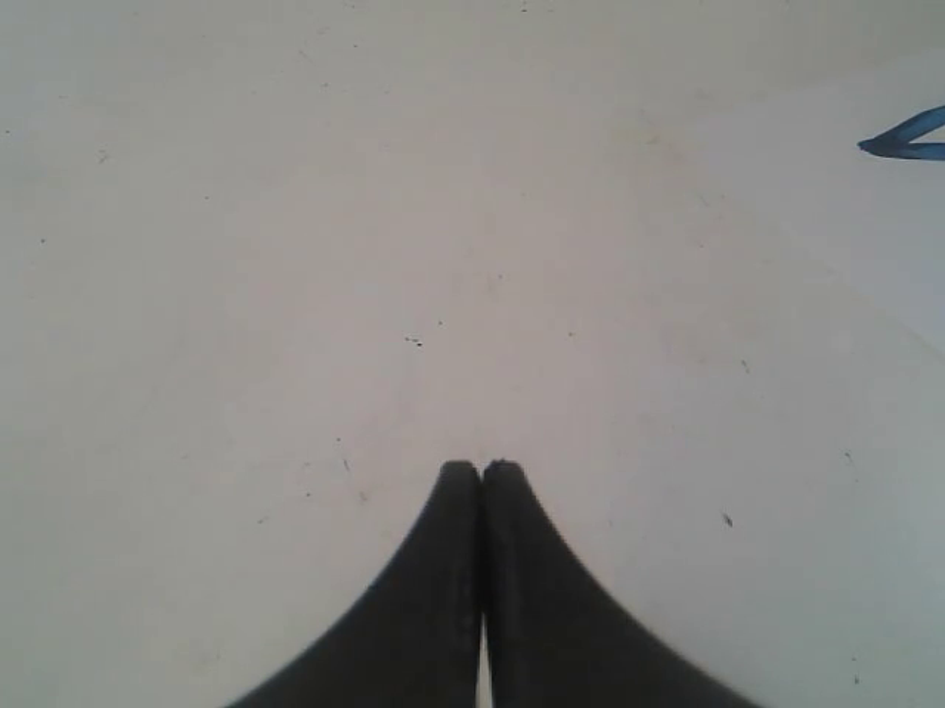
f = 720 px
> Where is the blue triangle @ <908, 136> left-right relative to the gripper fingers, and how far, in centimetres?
Right: 25.6 cm.
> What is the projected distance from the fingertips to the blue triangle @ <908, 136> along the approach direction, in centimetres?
34.2 cm.
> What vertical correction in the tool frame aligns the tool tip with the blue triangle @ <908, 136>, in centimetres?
Up: 2.2 cm.
